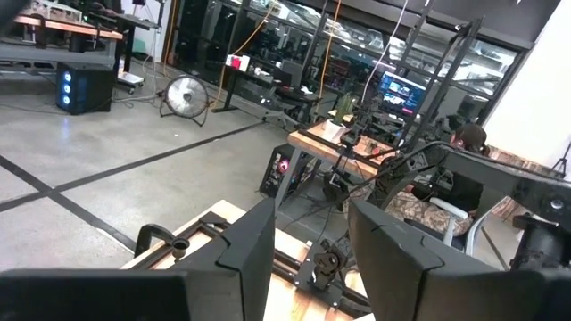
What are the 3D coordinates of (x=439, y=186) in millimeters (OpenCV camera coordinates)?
(1112, 167, 2101)

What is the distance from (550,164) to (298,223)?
4.024 m

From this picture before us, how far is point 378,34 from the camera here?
4.380 metres

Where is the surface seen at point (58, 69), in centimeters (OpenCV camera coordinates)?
(-247.7, -102.7, 308.8)

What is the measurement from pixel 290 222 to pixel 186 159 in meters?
1.463

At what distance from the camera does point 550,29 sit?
12.135ft

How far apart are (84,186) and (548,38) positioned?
17.971 ft

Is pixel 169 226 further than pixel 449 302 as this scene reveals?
Yes

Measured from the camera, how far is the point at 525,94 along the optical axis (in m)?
3.948

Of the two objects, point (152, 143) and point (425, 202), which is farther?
point (152, 143)

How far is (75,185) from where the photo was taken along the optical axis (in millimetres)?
2145

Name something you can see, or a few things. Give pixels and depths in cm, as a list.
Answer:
- round fan (185, 93): 394.4 cm
- white wall (540, 99): 389.0 cm

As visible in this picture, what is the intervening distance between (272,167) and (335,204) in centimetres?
69.2

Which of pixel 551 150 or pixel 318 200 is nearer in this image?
pixel 318 200

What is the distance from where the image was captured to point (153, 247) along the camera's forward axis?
705 mm

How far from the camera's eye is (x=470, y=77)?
4252 millimetres

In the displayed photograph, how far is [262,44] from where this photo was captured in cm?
489.8

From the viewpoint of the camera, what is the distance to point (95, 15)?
341.8cm
